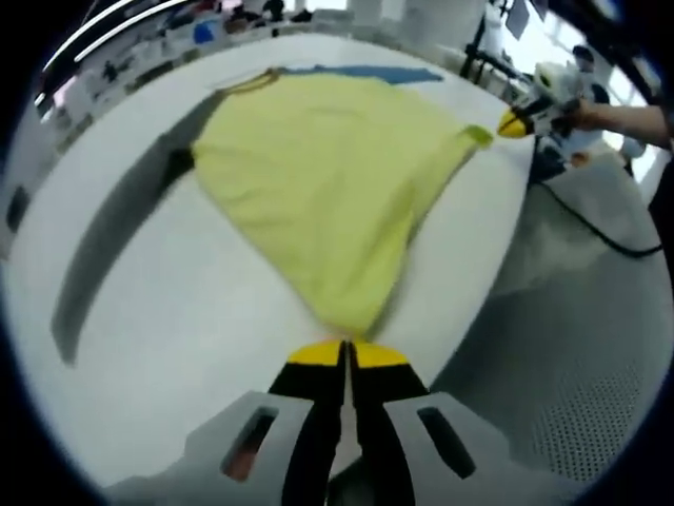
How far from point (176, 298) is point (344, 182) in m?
0.167

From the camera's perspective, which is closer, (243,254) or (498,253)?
(243,254)

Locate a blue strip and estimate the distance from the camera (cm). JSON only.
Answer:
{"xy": [363, 74], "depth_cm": 37.0}

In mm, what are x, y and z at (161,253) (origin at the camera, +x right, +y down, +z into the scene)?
(-155, 6, 142)

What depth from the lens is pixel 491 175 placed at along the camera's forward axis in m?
0.240

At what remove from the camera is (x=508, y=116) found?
240mm

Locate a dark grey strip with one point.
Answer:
(116,248)

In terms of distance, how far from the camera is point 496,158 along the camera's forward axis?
26.7 cm

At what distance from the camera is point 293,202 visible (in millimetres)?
172

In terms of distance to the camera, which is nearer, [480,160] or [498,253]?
[498,253]

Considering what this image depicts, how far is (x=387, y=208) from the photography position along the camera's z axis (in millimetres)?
173

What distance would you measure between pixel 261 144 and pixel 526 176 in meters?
0.383

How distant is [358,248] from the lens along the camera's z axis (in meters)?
0.153

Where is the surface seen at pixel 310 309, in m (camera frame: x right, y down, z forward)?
(-0.022, 0.040, 0.139)

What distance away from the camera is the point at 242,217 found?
6.53 inches

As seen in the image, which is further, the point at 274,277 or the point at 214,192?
the point at 214,192

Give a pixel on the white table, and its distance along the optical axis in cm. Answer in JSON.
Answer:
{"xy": [190, 337], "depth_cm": 11.6}

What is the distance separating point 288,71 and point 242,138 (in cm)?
28.4

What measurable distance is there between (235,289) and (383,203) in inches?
5.09

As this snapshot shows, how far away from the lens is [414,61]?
54.6 centimetres
